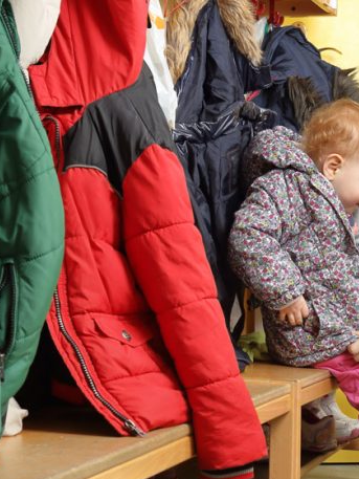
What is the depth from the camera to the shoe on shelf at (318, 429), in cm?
256.8
